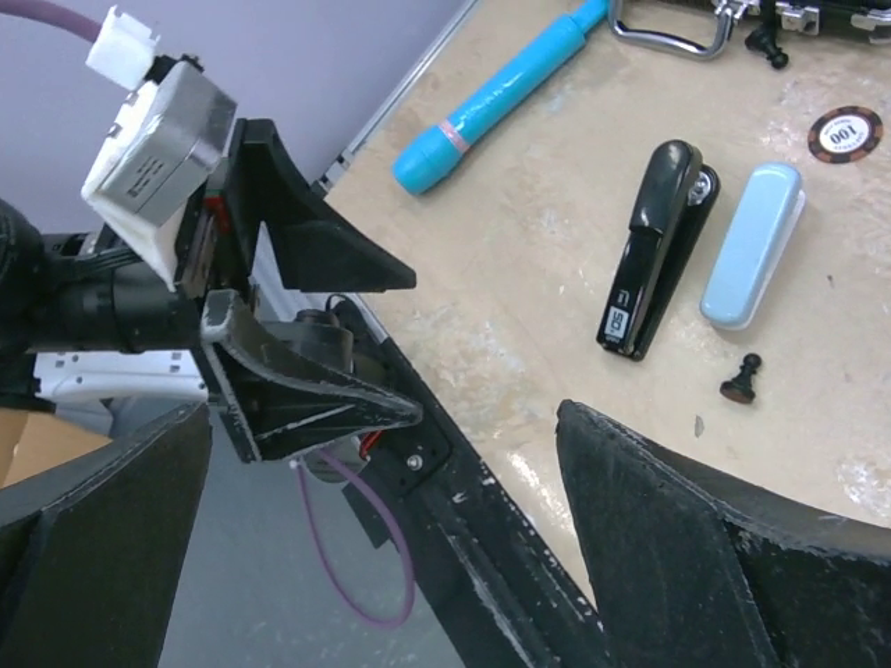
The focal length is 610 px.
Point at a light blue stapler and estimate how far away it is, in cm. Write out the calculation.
Location: (769, 209)
Opposite edges: (718, 328), (788, 164)
Span in the image = √((788 − 718)² + (328 − 164)²) = 178 px
Real span ≈ 10.7 cm
Distance = focal length × real span ÷ span in the image = 610 × 10.7 ÷ 178 = 36.7 cm
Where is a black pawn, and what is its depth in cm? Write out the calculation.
Location: (739, 386)
Opposite edges: (730, 400), (760, 365)
Span in the image = √((760 − 730)² + (400 − 365)²) = 46 px
Real span ≈ 3.2 cm
Distance = focal length × real span ÷ span in the image = 610 × 3.2 ÷ 46 = 42.4 cm
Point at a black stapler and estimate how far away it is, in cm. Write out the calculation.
Location: (678, 188)
Opposite edges: (619, 353), (694, 148)
Span in the image = √((694 − 619)² + (353 − 148)²) = 218 px
Real span ≈ 14.3 cm
Distance = focal length × real span ÷ span in the image = 610 × 14.3 ÷ 218 = 40.0 cm
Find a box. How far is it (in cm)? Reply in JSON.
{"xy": [22, 441], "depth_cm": 71.2}
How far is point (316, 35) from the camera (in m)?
0.598
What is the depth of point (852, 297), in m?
0.378
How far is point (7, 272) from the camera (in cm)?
22.9
